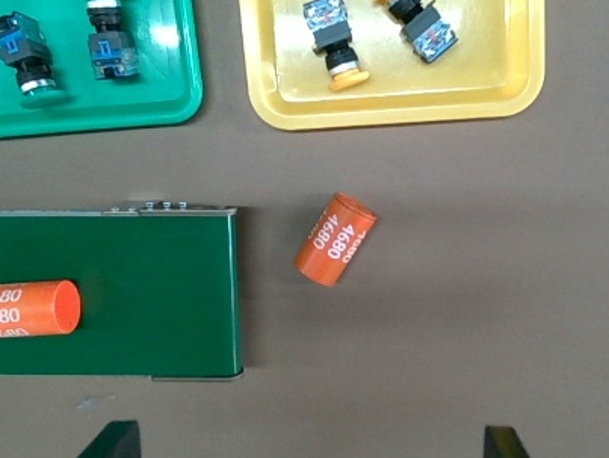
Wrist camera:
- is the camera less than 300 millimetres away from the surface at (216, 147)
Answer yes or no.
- No.
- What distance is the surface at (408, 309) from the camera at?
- 58.4 centimetres.
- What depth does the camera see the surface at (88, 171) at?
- 58.7 centimetres.
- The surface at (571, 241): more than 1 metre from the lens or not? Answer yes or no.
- No.
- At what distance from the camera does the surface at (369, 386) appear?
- 60.5 centimetres.
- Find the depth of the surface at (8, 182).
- 59.6 centimetres.
